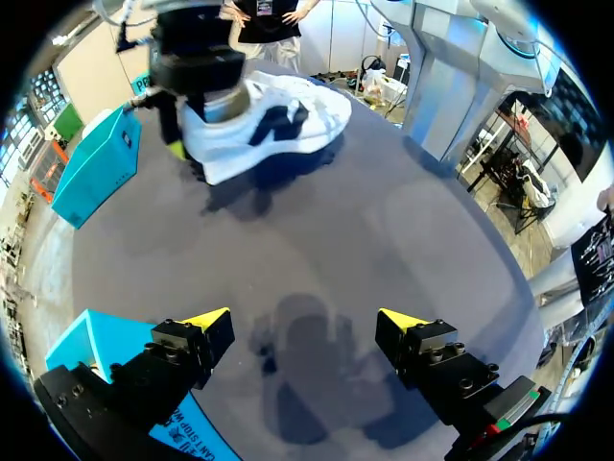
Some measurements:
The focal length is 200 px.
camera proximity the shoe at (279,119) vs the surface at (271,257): shoe at (279,119)
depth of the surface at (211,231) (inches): 12
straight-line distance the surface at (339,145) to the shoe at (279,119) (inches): 7
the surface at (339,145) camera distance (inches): 15
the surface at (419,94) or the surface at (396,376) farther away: surface at (419,94)
